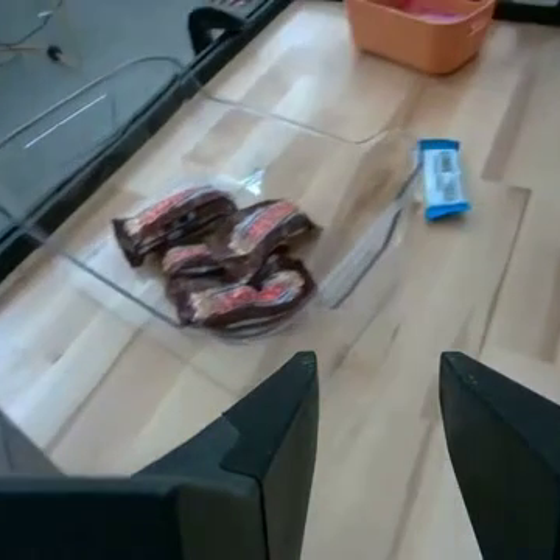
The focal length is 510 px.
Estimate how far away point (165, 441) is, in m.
0.30
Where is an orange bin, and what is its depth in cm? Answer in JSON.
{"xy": [425, 33], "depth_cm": 48.7}
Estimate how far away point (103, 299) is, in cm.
37.6
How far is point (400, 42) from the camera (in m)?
0.52
